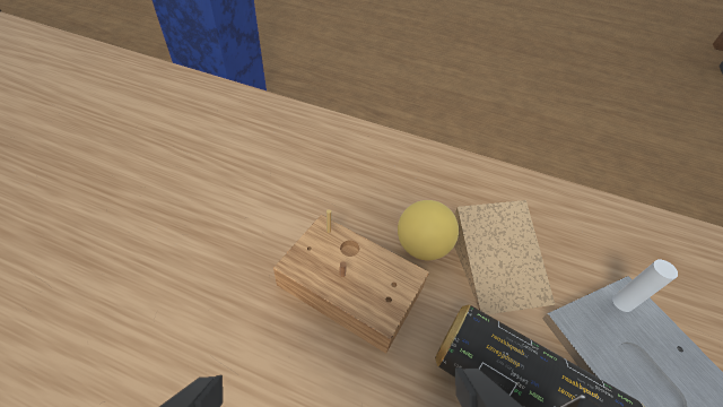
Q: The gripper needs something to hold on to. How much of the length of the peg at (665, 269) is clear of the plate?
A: 5.8 cm
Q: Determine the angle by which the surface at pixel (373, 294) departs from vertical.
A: 90°
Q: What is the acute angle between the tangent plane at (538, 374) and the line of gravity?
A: 77°
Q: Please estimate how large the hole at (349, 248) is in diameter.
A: 1.7 cm
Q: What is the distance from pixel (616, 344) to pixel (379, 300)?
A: 20.1 cm
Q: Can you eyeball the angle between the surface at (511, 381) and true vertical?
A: 48°
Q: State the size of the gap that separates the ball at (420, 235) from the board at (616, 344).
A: 9.6 cm
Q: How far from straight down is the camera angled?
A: 41°
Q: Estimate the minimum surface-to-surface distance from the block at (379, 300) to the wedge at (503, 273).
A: 4.5 cm
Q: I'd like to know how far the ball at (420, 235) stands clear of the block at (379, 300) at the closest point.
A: 1.3 cm
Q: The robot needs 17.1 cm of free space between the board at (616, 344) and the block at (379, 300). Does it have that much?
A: no
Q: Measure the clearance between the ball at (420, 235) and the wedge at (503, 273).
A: 0.5 cm
